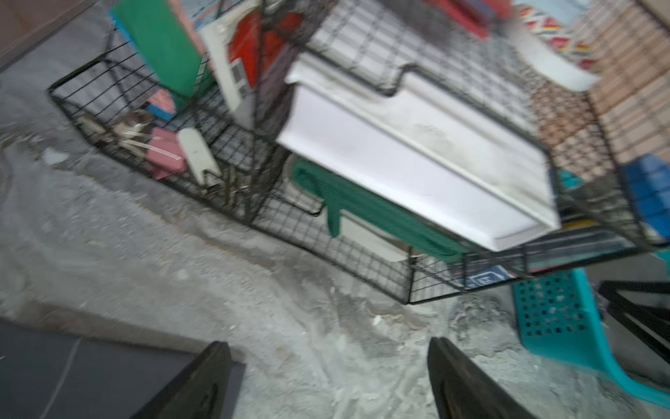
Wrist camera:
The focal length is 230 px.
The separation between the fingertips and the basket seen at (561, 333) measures 323 mm.
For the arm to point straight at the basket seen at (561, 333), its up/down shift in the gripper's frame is 146 mm down.
